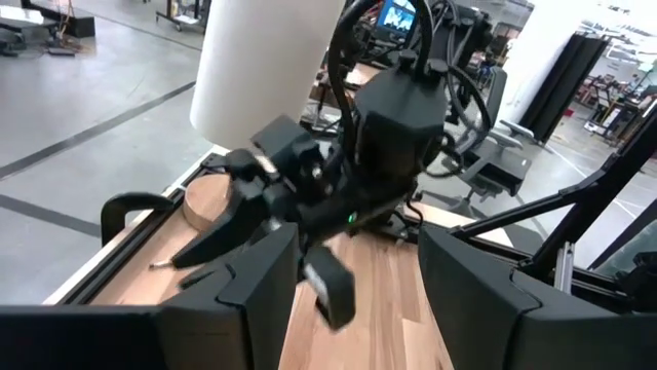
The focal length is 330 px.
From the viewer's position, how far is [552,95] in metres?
4.06

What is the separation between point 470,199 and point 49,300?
247.6cm

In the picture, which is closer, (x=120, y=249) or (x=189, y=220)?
(x=120, y=249)

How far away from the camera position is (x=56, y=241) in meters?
1.44

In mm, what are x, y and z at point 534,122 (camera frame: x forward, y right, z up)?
(4233, 2614, 831)

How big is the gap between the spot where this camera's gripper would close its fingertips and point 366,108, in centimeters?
13.6

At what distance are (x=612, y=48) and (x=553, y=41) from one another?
924 mm

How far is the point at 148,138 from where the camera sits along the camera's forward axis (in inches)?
92.38

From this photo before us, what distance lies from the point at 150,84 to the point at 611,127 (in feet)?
18.47

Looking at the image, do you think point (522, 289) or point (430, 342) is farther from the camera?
point (430, 342)

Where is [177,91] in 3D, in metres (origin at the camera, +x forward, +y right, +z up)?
(3.154, -1.463, 0.911)

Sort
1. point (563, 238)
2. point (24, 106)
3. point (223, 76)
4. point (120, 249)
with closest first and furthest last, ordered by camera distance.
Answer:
1. point (223, 76)
2. point (120, 249)
3. point (563, 238)
4. point (24, 106)

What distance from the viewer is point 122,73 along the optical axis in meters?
3.14

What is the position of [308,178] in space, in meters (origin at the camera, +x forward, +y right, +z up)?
(0.230, -0.015, 0.006)

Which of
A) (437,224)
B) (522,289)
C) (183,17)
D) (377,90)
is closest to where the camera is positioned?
(522,289)

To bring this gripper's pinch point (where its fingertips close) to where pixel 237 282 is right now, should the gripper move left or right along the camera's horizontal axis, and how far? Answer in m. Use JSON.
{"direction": "left", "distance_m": 0.029}

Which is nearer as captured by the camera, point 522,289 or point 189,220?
point 522,289

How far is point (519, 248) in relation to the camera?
0.77 metres

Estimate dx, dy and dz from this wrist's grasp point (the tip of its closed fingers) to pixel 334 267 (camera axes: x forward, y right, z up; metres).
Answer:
(0.092, -0.008, -0.029)

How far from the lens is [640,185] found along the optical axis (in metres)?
3.82

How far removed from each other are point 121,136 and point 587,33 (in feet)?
16.78

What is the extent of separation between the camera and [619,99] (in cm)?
429.4

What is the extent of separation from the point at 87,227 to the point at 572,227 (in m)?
1.86

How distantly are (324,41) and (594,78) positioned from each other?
5.39 metres

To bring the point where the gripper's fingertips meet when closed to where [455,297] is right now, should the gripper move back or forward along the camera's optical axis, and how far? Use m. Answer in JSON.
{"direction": "back", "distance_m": 0.028}

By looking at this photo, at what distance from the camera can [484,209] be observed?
2.45 metres

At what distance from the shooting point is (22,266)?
130.3 centimetres
